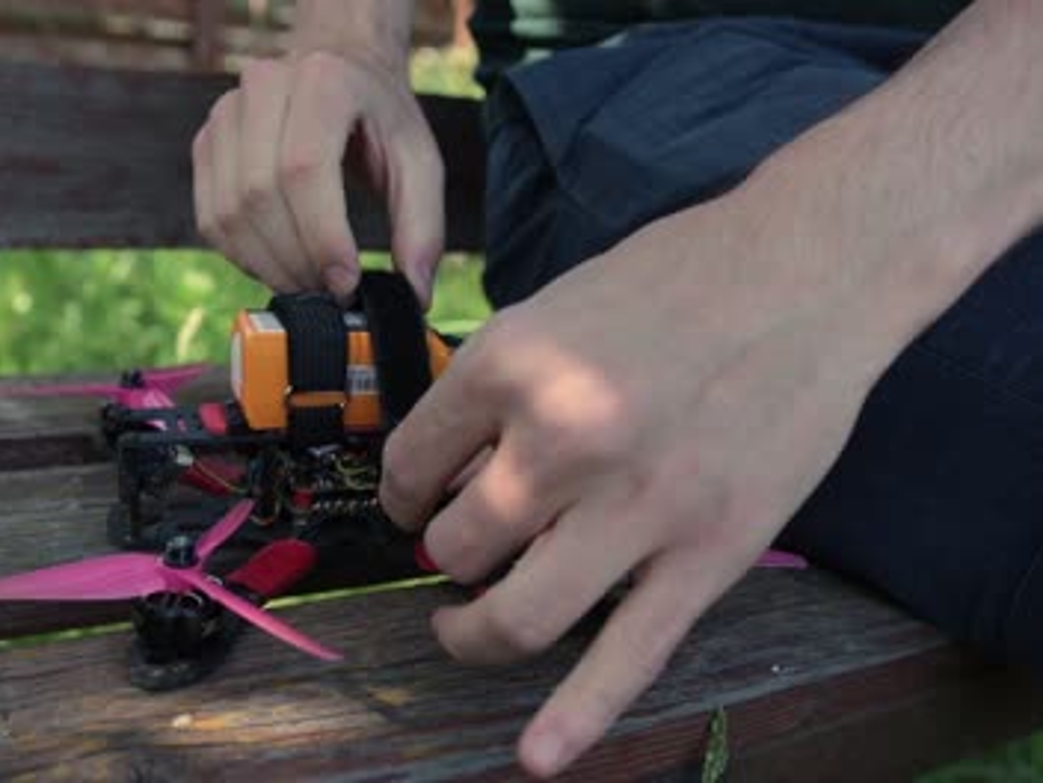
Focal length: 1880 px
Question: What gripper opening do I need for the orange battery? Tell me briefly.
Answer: I'd say 1.4 in.

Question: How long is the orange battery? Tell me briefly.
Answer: Maybe 2.7 in.

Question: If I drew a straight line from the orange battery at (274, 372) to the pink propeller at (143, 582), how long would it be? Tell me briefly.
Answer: Estimated: 3.4 in.

